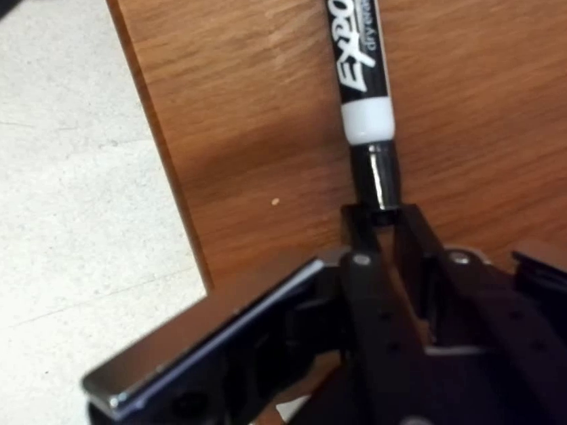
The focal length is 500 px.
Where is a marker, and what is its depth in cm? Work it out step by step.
Pixel: (357, 51)
Opposite edges: (337, 76), (387, 68)
Apparent size = √((387 - 337)² + (76 - 68)²) = 51 px
True size ≈ 1.6 cm
Depth = focal length × true size / apparent size = 500 × 1.6 / 51 = 15.7 cm
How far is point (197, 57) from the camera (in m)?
0.178
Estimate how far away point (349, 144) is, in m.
0.169
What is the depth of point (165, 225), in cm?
92.7
